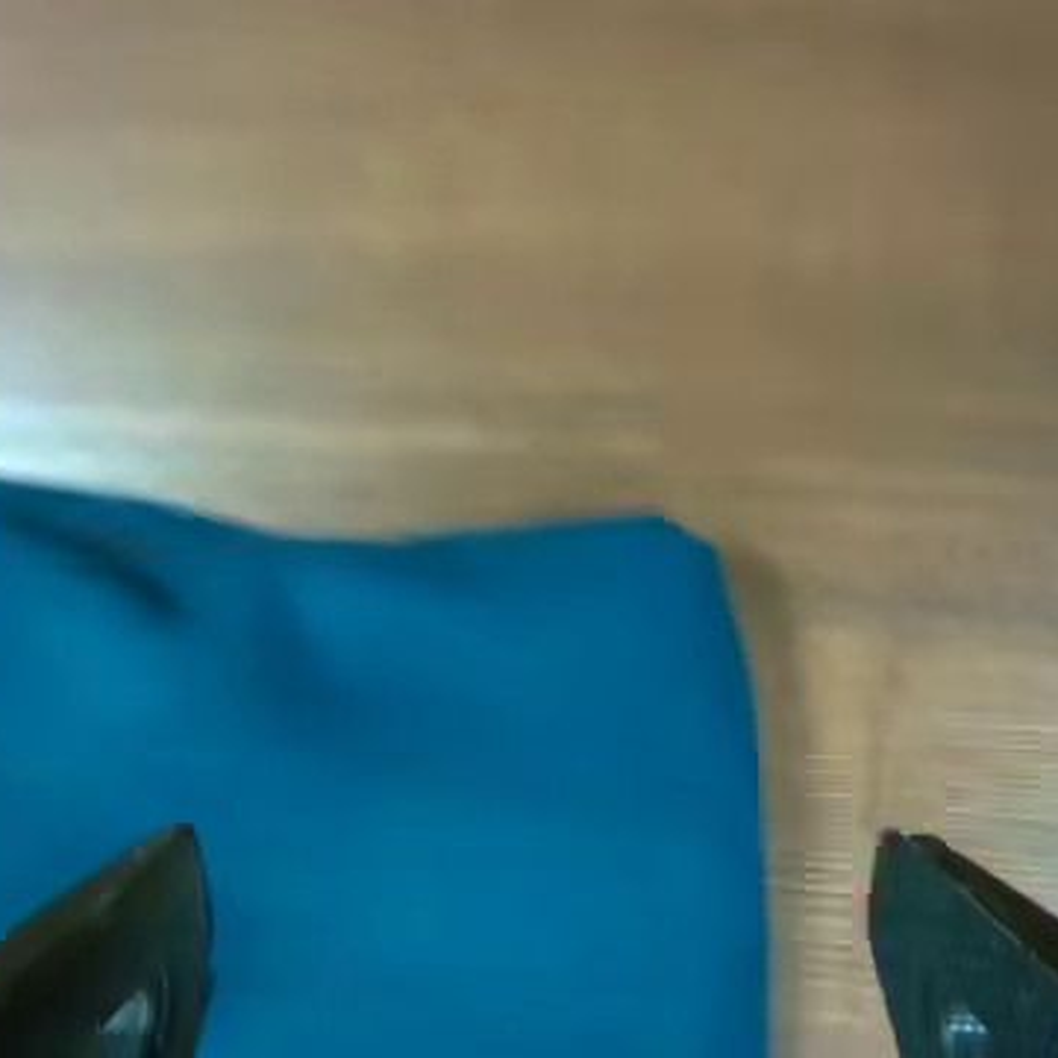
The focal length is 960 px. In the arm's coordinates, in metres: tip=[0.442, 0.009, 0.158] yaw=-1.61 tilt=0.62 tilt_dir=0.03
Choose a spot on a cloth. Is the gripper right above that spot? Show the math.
Cloth: at (218, 768)
Where the gripper would land: (591, 776)
Gap right in the picture ≈ -0.102 m
Gap up in the picture ≈ 0.000 m
Picture right, in the arm's axes = (cos(yaw), sin(yaw)) = (cos(-1.61), sin(-1.61)) = (-0.039, -0.999)
Picture up, in the arm's axes = (-sin(yaw), cos(yaw)) = (0.999, -0.039)
Move = gap right × picture right + gap up × picture up = -0.102 × (-0.039, -0.999) + 0.000 × (0.999, -0.039) = (0.004, 0.102) m
Goal = tip + move = (0.442, 0.009) + (0.004, 0.102) = (0.446, 0.111) m
Length of the move = √(0.004² + 0.102²) = 0.102 m
Lined up (within 0.02 m)? 0.102 ≥ 0.02, so no
